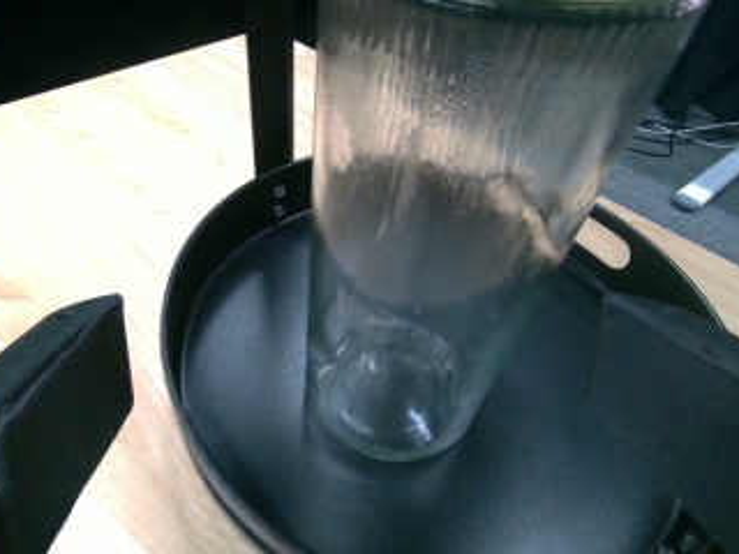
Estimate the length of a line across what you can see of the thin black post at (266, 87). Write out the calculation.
Physical size ≈ 2.2 cm
Edges: (250, 87), (292, 87)
Apparent size = 292 - 250 = 42 px
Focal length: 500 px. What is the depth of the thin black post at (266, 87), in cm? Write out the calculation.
Distance = focal length * physical size / apparent size = 500 * 2.2 / 42 = 26.2 cm
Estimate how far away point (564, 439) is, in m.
0.23
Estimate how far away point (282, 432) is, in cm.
22.2
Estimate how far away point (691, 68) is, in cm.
168.1
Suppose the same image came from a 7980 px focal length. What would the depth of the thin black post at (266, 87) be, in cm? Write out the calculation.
Distance = focal length * physical size / apparent size = 7980 * 2.2 / 42 = 418.0 cm
